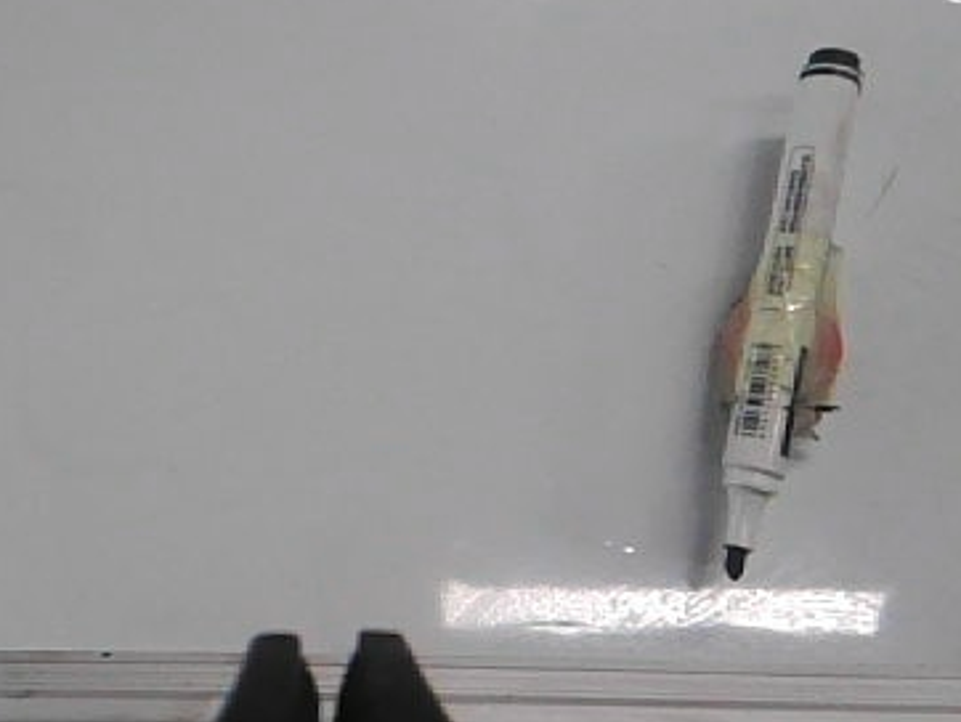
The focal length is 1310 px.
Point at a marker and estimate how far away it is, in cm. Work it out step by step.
Location: (784, 327)
Edges: (771, 497), (804, 66)
Apparent span = √((804 − 771)² + (497 − 66)²) = 432 px
Actual span ≈ 11.3 cm
Depth = focal length × actual span / apparent span = 1310 × 11.3 / 432 = 34.3 cm
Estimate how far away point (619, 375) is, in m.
0.342
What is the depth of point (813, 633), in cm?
32.7
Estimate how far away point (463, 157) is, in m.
0.358
